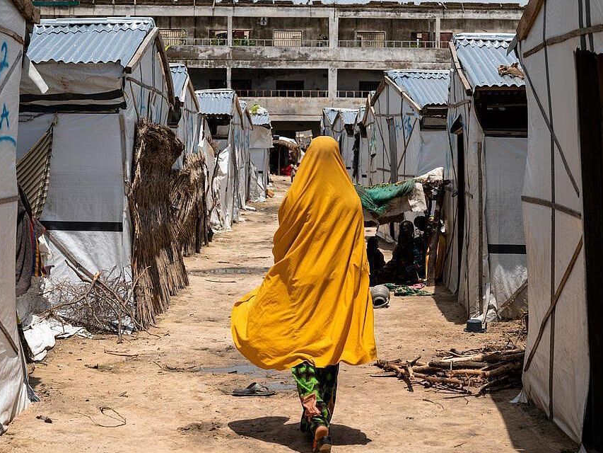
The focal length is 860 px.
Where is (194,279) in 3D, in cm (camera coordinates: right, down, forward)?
(-151, 75, 1209)

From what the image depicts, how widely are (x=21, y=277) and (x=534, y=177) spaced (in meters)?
3.97

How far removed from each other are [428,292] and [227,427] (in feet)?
19.4

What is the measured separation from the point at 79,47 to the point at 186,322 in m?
3.09

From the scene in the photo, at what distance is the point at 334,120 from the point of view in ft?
96.0

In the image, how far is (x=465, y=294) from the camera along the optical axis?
955 cm

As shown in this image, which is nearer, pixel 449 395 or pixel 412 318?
pixel 449 395

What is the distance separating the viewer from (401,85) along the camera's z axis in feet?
48.2

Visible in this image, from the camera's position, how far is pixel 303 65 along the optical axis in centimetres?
4116

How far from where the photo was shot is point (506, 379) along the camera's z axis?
632 centimetres

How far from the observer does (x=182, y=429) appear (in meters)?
5.32

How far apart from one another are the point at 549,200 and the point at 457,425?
1.53 m

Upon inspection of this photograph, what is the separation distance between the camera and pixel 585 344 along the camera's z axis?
15.2 ft

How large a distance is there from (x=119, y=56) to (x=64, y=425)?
4.51m

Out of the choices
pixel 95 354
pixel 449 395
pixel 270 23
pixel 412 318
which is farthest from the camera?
pixel 270 23

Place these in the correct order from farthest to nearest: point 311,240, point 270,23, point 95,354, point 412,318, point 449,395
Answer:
1. point 270,23
2. point 412,318
3. point 95,354
4. point 449,395
5. point 311,240

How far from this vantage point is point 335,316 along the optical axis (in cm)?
494

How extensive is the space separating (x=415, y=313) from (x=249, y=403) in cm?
401

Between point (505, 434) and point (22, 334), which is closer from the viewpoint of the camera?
point (505, 434)

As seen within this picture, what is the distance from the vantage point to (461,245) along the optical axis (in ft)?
33.1

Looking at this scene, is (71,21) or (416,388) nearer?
(416,388)

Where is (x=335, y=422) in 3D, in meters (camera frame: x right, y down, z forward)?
(0.22, 1.25, 5.51)

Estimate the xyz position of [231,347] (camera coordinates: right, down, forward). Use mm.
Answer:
(-644, 1116, 7919)
